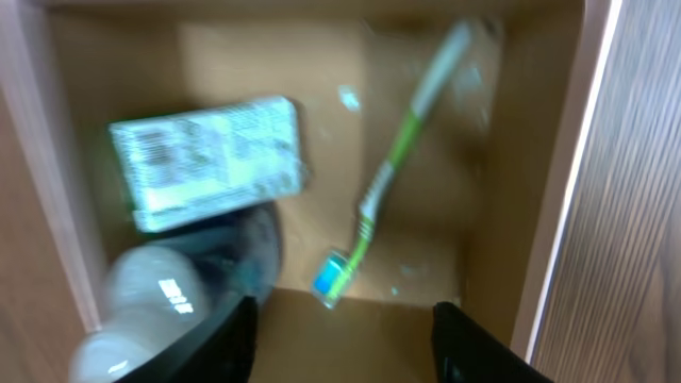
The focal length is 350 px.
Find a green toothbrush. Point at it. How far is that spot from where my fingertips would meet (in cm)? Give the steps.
Where the fingertips would meet: pixel (338, 314), depth ≈ 9.5 cm
Green toothbrush: pixel (332, 282), depth ≈ 24.4 cm
Forward = object depth - fingertip depth = 24.4 - 9.5 = 14.9 cm
Right of the fingertips ≈ -0.6 cm
Down from the fingertips ≈ 3.0 cm
Distance = √(forward² + right² + down²) = √(14.9² + (-0.6)² + 3.0²) = 15.2 cm
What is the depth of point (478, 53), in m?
0.18
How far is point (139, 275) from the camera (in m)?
0.14
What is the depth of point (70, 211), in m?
0.14
